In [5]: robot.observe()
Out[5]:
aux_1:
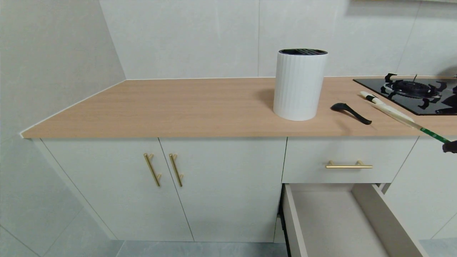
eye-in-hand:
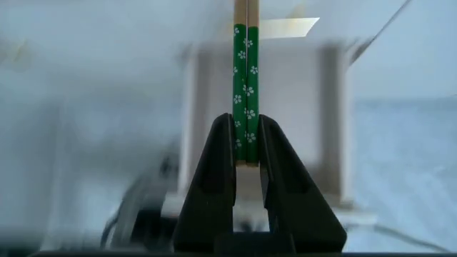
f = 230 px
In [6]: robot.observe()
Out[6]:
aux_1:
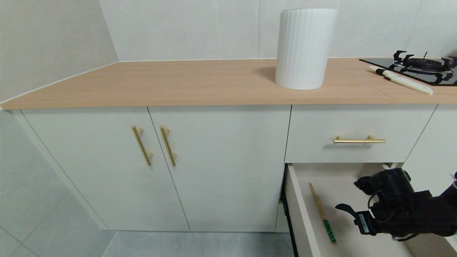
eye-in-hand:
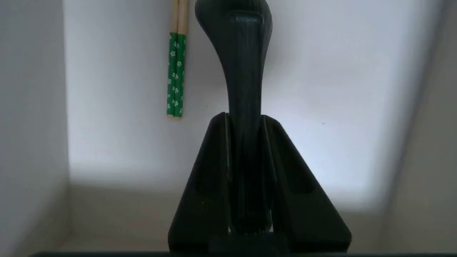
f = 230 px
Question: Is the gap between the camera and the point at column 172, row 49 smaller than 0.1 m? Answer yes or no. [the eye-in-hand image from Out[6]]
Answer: No

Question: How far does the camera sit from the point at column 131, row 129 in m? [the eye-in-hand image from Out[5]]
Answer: That's 1.090 m.

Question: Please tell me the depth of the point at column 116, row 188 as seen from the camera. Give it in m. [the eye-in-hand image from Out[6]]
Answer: About 0.247 m from the camera.

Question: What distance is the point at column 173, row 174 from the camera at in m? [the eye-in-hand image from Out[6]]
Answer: About 0.239 m from the camera.

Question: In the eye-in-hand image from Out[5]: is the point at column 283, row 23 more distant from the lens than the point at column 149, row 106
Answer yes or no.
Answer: No

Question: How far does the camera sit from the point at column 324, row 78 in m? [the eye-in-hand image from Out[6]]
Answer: Roughly 0.208 m from the viewpoint.

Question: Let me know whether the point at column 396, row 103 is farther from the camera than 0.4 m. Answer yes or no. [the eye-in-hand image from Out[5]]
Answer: Yes

